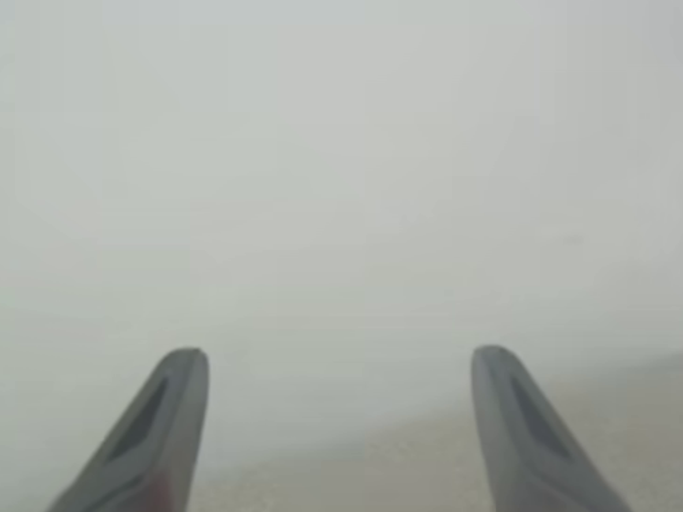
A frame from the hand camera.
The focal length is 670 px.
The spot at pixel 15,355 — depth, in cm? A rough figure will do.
51

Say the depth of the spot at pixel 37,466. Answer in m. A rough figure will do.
0.54

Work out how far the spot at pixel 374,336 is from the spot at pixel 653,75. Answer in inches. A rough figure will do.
14

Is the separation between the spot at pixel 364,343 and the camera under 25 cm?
No

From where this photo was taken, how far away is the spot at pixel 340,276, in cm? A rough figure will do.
58

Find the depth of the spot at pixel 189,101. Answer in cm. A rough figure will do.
50

